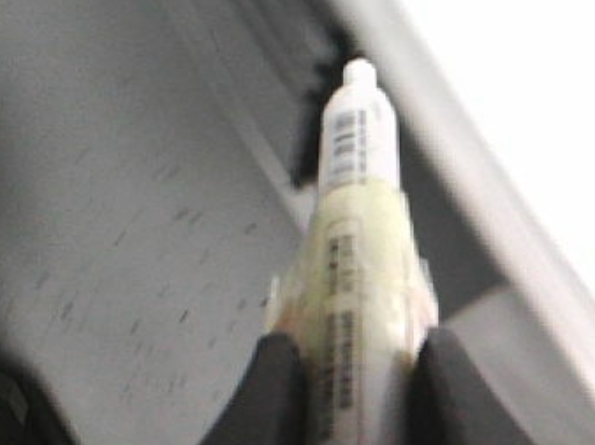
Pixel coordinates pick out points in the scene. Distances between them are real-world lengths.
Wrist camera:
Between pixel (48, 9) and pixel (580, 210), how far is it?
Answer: about 101.5 cm
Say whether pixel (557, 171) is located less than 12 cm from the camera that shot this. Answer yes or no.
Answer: no
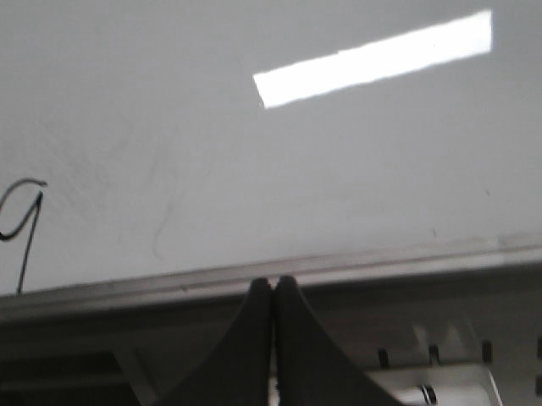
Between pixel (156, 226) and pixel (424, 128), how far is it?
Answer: about 18.9 cm
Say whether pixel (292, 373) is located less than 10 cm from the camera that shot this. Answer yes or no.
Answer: yes
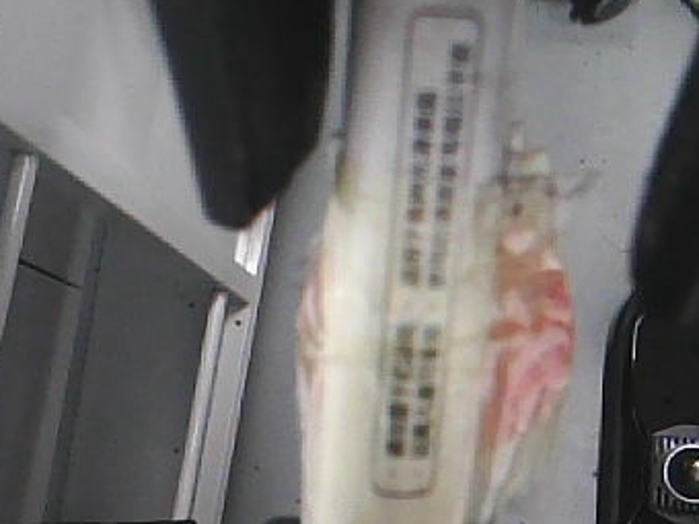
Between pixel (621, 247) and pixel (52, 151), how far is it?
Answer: about 76.2 cm
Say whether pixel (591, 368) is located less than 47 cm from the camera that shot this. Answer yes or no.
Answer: no
